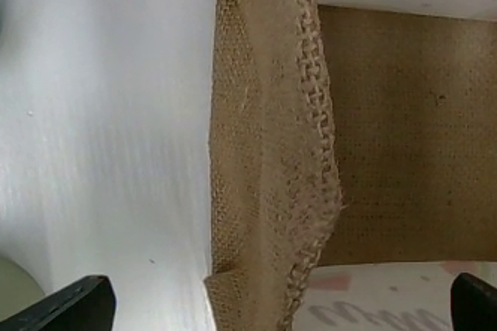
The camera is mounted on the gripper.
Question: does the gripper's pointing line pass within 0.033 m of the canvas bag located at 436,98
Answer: No

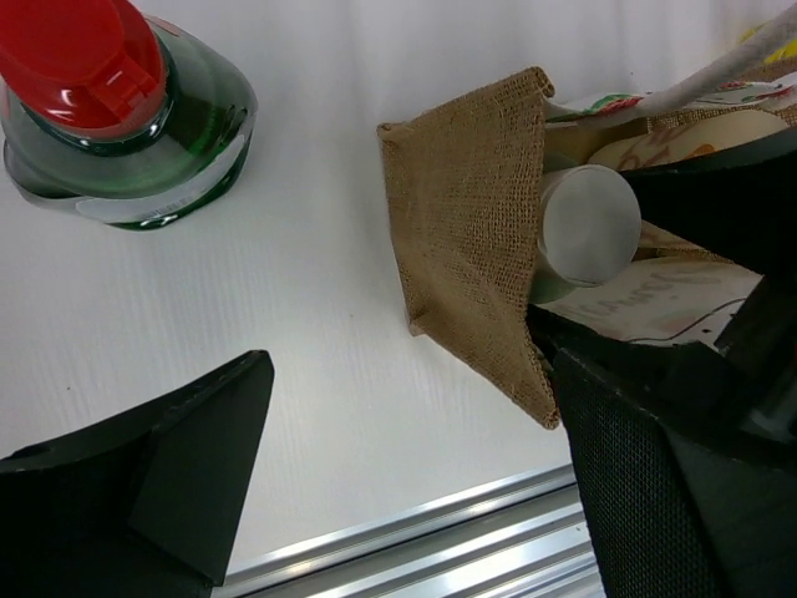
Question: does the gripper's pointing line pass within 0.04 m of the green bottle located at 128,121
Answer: No

